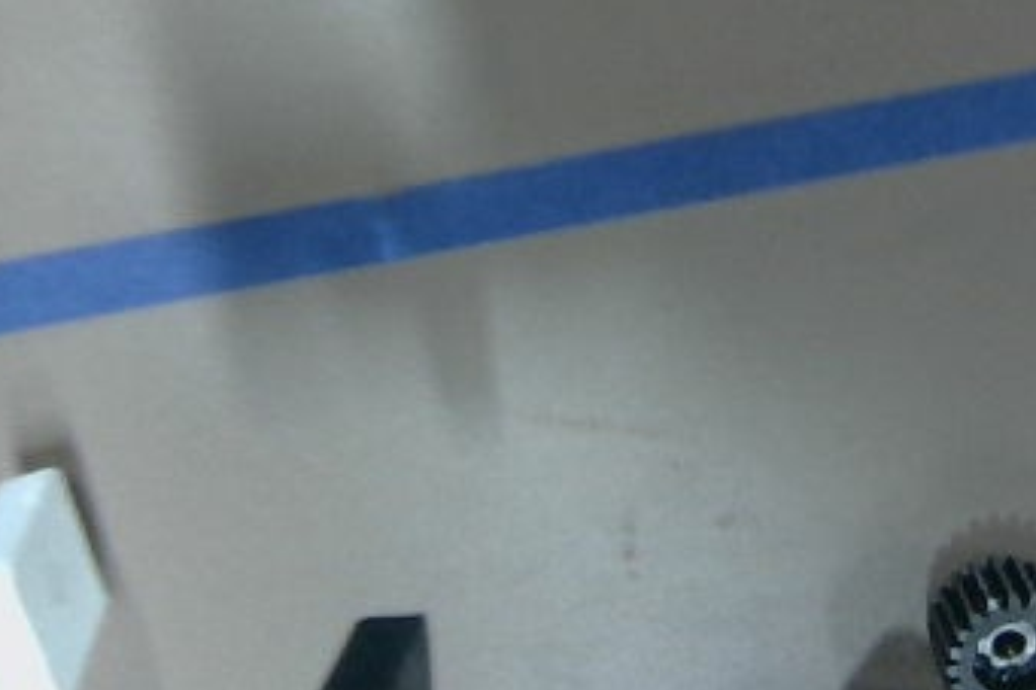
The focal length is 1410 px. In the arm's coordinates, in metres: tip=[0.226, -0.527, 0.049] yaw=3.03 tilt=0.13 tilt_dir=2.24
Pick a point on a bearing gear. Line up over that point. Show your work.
Bearing gear: at (1007, 639)
Where the gripper would land: (770, 464)
Gap right in the image: about 0.036 m
Gap up in the image: about -0.030 m
Image right, in the arm's axes = (cos(yaw), sin(yaw)) = (cos(3.03), sin(3.03)) = (-0.994, 0.111)
Image up, in the arm's axes = (-sin(yaw), cos(yaw)) = (-0.111, -0.994)
Move = gap right * image right + gap up * image up = 0.036 * (-0.994, 0.111) + (-0.030) * (-0.111, -0.994) = (-0.032, 0.034) m
Goal = tip + move = (0.226, -0.527) + (-0.032, 0.034) = (0.194, -0.493) m
Length of the move = sqrt((-0.032)^2 + 0.034^2) = 0.047 m
Lined up before the move (within 0.02 m)? 0.047 >= 0.02, so no
